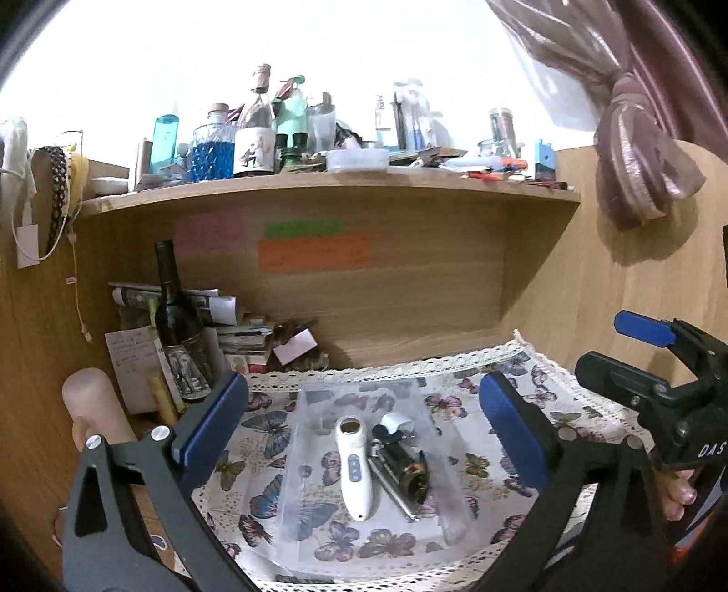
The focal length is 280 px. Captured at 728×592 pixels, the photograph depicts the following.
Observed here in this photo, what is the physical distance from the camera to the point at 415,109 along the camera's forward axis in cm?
43.3

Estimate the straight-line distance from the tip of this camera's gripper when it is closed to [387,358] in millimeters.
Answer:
475

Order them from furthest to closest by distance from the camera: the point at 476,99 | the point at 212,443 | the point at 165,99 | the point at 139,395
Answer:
the point at 476,99, the point at 165,99, the point at 139,395, the point at 212,443

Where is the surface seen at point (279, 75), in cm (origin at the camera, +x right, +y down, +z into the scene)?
(-16.9, -43.4, 41.2)

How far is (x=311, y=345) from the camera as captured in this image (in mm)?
473

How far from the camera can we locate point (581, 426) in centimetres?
30.3

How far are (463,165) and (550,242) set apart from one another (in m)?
0.241

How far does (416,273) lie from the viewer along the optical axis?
55.8cm

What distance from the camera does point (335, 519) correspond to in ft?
0.743

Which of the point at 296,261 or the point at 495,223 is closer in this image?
the point at 296,261

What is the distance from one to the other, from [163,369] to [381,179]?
412 millimetres

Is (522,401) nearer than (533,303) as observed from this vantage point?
Yes

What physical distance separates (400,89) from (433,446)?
0.588 meters

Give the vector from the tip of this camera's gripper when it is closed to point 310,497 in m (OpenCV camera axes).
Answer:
(-0.061, 0.198, 0.124)

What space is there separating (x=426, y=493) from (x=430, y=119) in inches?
23.37

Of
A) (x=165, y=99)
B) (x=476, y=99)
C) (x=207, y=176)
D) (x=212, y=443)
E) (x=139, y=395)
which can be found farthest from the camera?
(x=476, y=99)

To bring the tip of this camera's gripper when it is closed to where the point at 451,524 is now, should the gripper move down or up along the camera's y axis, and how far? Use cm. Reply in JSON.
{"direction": "down", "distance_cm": 21.0}

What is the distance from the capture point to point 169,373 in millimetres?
341

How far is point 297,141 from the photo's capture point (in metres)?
0.345

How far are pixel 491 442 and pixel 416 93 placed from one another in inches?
23.86

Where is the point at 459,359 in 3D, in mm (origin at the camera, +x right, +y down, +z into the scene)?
(190, 130, 528)

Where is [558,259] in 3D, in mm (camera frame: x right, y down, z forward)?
(356, -63, 421)

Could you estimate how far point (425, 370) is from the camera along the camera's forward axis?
514 millimetres

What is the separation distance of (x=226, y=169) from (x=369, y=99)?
346mm

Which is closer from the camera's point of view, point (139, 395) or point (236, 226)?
point (139, 395)

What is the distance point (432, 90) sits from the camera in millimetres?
477

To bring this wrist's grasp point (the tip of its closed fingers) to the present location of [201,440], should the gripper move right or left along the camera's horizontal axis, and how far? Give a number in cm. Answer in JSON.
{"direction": "left", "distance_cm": 4.9}
